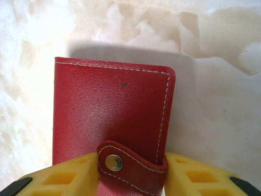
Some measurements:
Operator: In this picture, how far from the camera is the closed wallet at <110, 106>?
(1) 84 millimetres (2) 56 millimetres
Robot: 1
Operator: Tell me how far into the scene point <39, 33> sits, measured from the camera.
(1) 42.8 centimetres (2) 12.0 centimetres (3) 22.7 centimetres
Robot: 2
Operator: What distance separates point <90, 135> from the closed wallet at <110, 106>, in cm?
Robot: 2.2 centimetres.
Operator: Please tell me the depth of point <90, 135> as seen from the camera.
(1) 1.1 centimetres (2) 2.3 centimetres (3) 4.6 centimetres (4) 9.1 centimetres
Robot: 4
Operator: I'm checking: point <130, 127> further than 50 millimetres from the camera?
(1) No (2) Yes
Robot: 2
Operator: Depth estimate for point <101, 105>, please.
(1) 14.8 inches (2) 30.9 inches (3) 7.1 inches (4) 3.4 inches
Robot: 4
